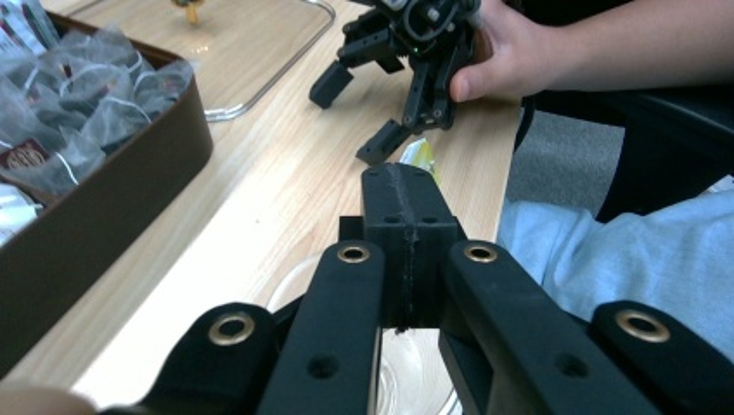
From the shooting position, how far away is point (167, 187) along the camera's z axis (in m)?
0.252

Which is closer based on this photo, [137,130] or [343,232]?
[343,232]

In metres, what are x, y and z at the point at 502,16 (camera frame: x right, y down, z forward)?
(0.098, -0.139, 0.271)

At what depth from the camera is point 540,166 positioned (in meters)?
1.225

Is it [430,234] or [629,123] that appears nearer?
[430,234]

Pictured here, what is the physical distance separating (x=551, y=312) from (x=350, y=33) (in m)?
0.305

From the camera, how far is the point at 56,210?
18.0cm

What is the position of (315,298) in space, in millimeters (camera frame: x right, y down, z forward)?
(-9, 16, 66)

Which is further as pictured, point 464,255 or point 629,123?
point 629,123

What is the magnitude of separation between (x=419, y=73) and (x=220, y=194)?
0.169 metres

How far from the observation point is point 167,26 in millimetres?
397

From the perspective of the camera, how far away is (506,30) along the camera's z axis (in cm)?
27.2

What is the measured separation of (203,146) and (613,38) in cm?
33.2

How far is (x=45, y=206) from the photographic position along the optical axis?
0.197 m

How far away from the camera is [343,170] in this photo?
29.8 cm

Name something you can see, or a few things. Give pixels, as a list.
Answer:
- small yellow packet [421,156]
- clear cup [407,372]

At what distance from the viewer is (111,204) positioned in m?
0.212

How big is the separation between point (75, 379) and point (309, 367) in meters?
0.209
